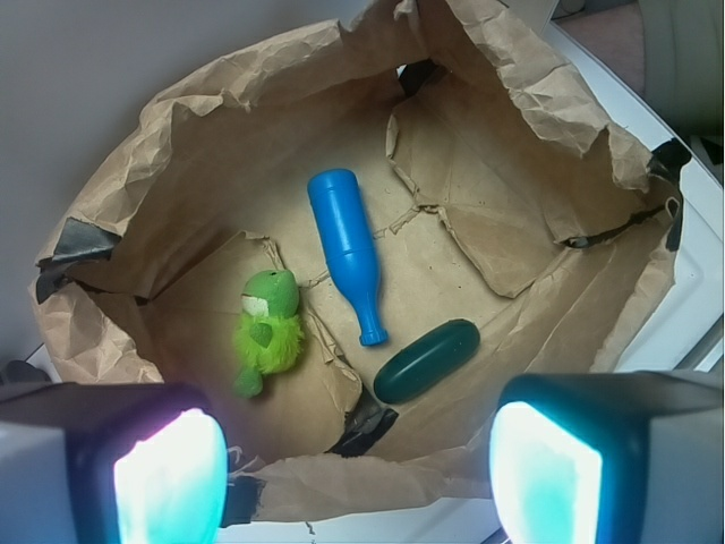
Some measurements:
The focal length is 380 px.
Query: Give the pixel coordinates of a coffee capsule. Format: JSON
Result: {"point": null}
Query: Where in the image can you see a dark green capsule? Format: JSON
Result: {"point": [427, 359]}
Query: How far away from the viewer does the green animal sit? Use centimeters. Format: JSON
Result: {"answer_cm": 21.5}
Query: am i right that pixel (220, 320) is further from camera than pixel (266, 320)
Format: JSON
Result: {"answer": true}
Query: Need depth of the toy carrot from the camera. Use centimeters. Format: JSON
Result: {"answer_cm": null}
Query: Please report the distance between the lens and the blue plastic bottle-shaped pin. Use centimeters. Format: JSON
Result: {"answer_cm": 22.6}
